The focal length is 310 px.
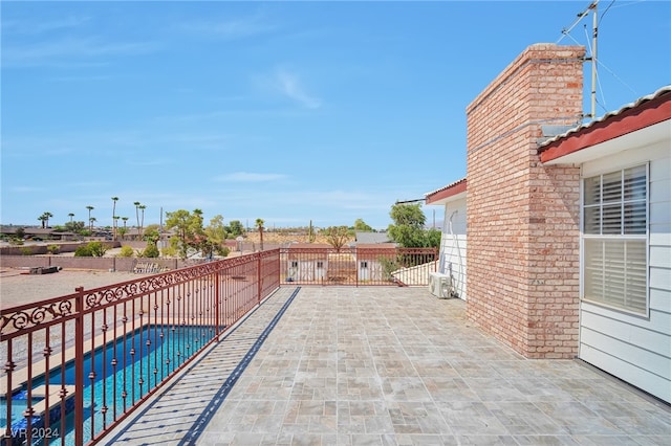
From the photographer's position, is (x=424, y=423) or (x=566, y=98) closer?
(x=424, y=423)

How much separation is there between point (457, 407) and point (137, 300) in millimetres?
16093

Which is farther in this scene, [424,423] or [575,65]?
[575,65]

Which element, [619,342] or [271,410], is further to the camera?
[619,342]

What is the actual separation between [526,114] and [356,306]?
4900mm

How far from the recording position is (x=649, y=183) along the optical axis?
313 cm

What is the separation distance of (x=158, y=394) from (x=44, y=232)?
8167cm

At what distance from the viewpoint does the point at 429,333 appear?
5.09m

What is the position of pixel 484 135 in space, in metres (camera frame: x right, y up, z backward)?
(2.54, 1.49, -5.32)

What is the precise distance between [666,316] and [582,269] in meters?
1.04

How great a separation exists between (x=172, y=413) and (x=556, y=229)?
15.5 feet

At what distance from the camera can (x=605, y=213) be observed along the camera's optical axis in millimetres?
3672

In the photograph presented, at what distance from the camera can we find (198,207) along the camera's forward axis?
98.6 feet

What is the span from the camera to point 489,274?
5.07 metres

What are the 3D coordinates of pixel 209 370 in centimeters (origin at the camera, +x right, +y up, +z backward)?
(-150, -174, -370)

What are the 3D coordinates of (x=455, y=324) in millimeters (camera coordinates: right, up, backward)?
(2165, -1825, -5633)

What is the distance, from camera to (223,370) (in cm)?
370

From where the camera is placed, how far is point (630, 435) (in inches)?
96.8

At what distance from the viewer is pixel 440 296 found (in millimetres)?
8000

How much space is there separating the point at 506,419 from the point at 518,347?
1840 millimetres

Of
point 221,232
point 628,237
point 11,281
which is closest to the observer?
point 628,237

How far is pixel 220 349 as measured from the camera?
14.5ft

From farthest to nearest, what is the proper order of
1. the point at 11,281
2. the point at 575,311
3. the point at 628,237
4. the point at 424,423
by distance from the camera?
the point at 11,281, the point at 575,311, the point at 628,237, the point at 424,423
